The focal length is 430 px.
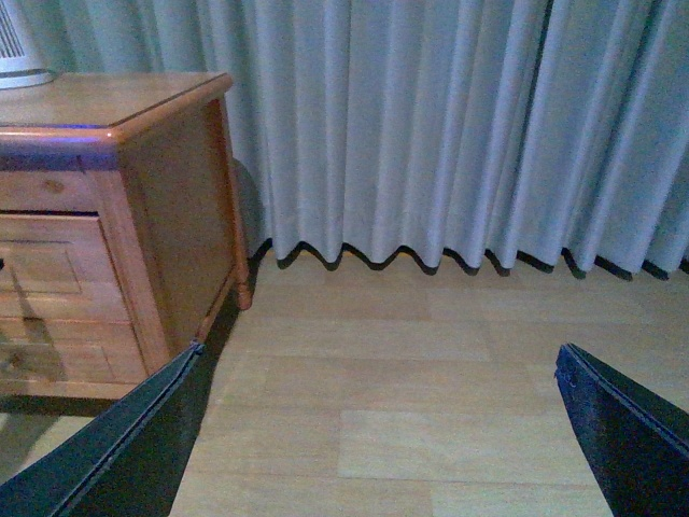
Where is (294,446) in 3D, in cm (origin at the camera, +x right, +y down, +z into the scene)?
(-8.2, 29.7, 69.4)

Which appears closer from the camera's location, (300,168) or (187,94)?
(187,94)

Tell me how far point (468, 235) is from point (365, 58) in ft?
1.640

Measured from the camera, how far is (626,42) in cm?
83.3

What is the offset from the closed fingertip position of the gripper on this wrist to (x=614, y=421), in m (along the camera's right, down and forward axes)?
(0.044, 0.008, -0.018)

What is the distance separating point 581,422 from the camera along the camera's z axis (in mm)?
91

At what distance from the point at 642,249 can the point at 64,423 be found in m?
1.301

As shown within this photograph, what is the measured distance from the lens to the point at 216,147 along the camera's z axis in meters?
0.776

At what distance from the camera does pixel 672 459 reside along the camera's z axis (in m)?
0.071

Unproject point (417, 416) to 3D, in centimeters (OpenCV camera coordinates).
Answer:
(12.6, 26.6, 74.6)

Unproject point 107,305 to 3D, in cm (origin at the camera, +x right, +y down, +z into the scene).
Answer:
(-30.2, 5.3, 54.1)

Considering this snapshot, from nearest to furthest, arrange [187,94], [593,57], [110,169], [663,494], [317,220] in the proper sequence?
[663,494], [110,169], [187,94], [593,57], [317,220]

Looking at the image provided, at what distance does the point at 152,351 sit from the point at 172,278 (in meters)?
0.103

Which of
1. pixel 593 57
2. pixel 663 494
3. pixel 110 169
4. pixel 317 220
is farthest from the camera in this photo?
pixel 317 220

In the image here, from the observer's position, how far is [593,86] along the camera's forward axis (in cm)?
88.0

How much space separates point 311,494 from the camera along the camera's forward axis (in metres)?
0.623

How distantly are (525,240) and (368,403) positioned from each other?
663 millimetres

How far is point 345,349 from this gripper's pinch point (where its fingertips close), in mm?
807

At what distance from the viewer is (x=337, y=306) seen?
1023mm

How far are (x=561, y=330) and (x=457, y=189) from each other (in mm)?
404

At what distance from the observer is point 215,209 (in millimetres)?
771

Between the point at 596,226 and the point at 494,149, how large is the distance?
0.363 metres

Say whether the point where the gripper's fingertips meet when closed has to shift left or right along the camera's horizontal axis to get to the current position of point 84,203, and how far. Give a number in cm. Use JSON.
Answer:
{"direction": "left", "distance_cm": 29.8}

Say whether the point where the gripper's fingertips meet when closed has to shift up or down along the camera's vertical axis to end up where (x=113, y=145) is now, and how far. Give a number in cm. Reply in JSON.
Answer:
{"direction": "up", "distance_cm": 14.5}

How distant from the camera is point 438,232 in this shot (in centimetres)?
106.9

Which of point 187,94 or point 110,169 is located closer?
point 110,169
